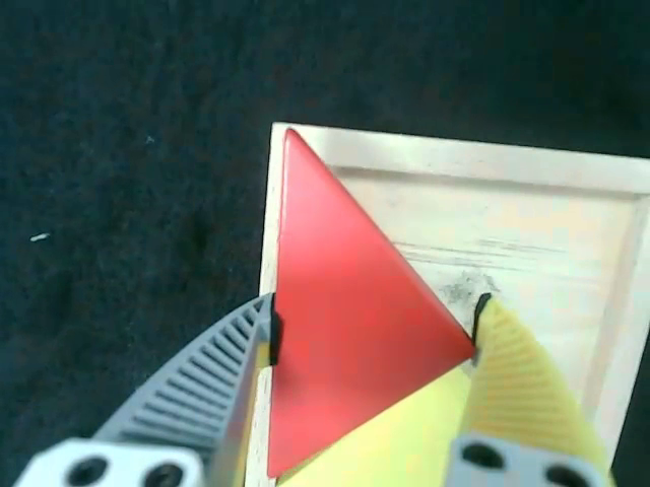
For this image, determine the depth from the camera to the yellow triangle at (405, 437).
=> Approx. 13.9 cm.
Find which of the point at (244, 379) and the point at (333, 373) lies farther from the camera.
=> The point at (333, 373).
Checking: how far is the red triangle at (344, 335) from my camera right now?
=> Approx. 12.0 cm.
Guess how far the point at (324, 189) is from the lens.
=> Approx. 11.2 cm.
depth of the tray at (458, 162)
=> Approx. 12.7 cm.
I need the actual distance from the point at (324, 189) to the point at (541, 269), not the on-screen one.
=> Approx. 7.2 cm.
